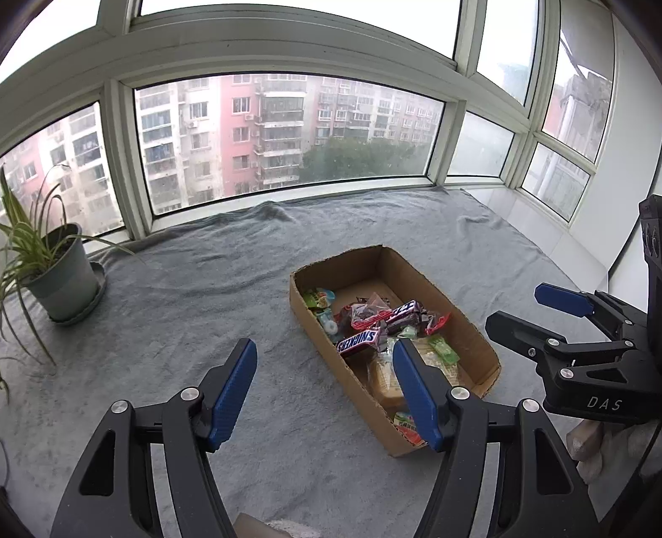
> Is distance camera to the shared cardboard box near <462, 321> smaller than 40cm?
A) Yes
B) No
A) Yes
